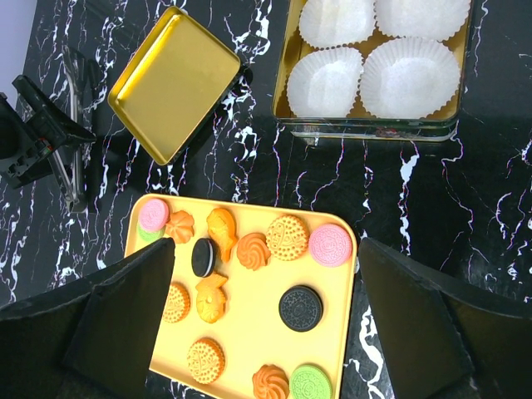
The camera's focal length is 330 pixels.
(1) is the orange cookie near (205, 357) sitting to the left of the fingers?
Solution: Yes.
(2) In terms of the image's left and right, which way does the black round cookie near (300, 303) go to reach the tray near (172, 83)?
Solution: Left.
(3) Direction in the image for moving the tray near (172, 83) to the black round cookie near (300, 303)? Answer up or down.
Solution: Down.
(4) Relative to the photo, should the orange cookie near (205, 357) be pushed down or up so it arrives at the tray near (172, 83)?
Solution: Up.
